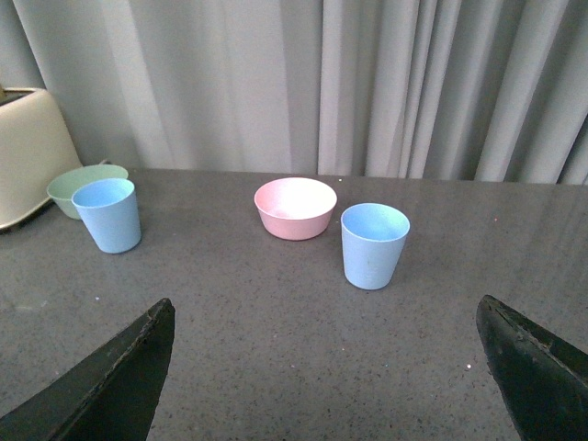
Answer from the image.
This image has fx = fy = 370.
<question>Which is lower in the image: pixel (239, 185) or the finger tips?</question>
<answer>the finger tips</answer>
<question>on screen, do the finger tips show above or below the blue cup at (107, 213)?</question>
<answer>below</answer>
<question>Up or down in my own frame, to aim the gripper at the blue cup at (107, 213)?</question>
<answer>down</answer>
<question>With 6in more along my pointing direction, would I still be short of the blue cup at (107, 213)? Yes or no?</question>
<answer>yes</answer>
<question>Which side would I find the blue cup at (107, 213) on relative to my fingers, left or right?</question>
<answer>left</answer>
